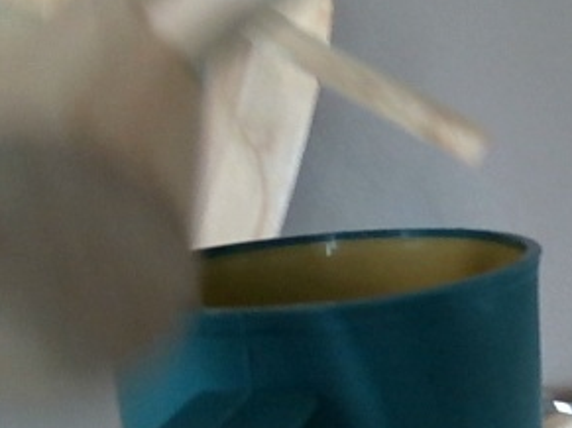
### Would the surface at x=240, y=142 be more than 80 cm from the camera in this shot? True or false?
False

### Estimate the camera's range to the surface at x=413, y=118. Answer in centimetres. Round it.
~36 cm

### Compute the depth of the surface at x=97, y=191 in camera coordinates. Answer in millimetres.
~57 mm

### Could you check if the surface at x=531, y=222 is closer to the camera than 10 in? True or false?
False

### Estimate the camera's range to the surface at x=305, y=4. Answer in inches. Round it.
~13 in

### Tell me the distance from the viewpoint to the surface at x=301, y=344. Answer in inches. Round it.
~4 in

